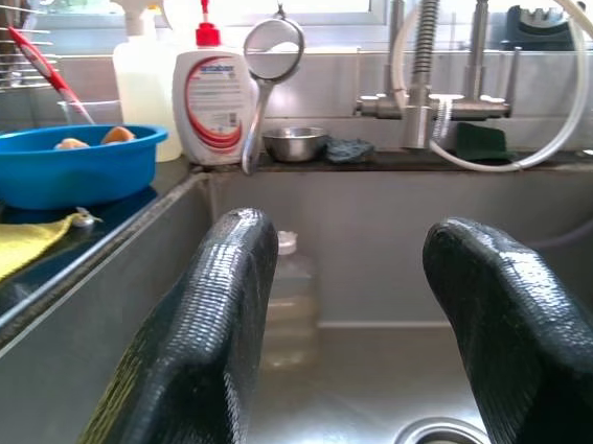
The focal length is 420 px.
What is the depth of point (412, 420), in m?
0.42
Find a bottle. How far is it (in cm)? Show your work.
Location: (287, 301)
Endpoints: (286, 368), (302, 254)
Size in the image = √((302 - 286)² + (368 - 254)²) = 115 px
Actual size ≈ 13.7 cm
Distance = focal length · actual size / size in the image = 420 · 13.7 / 115 = 50.0 cm
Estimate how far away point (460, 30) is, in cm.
50.2
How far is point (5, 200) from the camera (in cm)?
34.2
